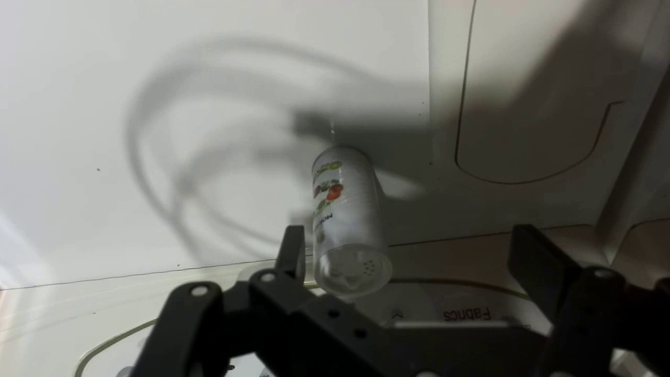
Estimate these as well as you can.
The white cylindrical shaker at column 346, row 209 appears at a camera distance of 20.5 centimetres.
The picture puts the spot at column 77, row 308 at a depth of 30.6 centimetres.
The estimated distance from the white cylindrical shaker at column 346, row 209 to the spot at column 409, row 80 is 8.4 centimetres.
The spot at column 468, row 208 is more remote from the camera than the spot at column 409, row 80 by 6.3 centimetres.
The distance between the lens and the spot at column 564, row 84 is 22.1 centimetres.
From the viewpoint of this photo, the spot at column 200, row 189 is 26.6 centimetres away.
The distance from the camera to the spot at column 323, row 50 is 21.0 centimetres.
From the lens, the spot at column 467, row 53 is about 20.8 centimetres away.
